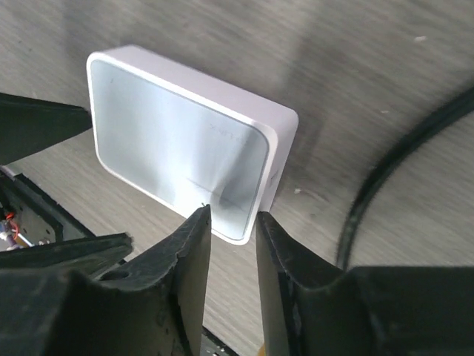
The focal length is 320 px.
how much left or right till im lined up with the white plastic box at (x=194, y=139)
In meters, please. 0.015 meters to the left
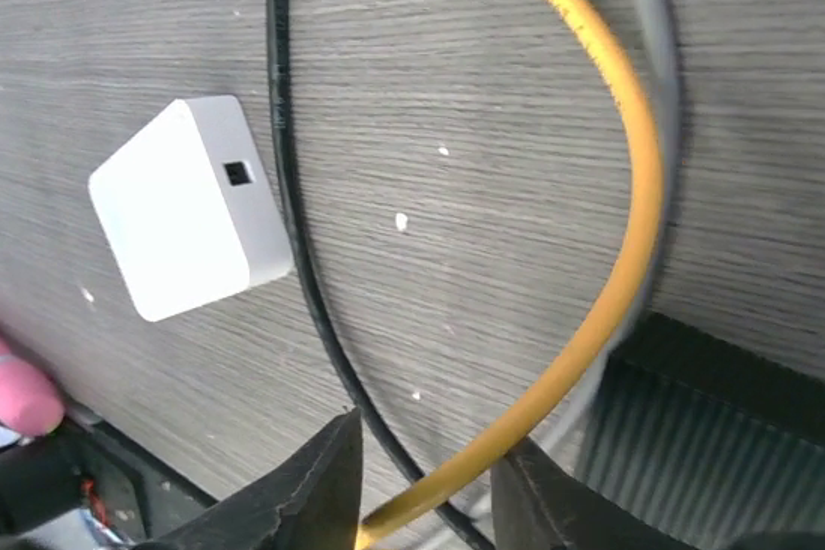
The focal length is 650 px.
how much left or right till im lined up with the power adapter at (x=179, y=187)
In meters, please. 0.092 meters to the left
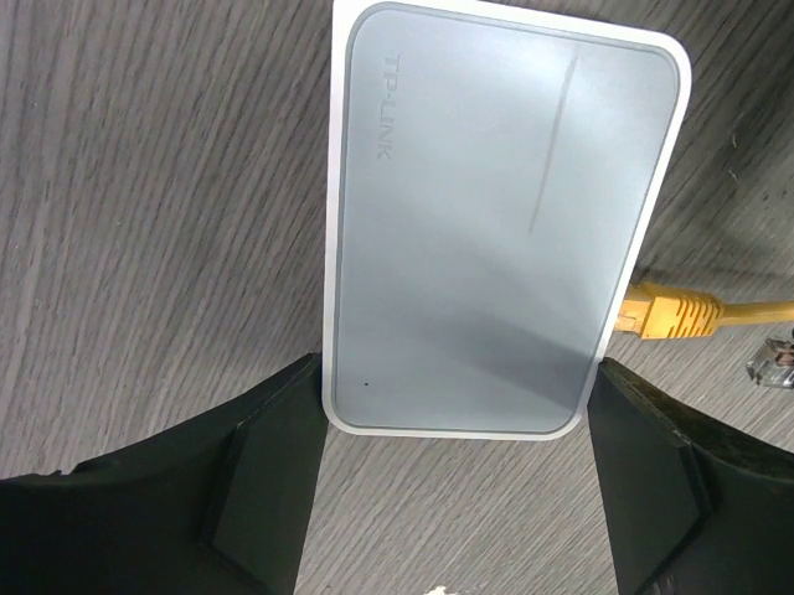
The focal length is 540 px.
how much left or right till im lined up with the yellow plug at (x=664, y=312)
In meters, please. 0.055 meters to the right
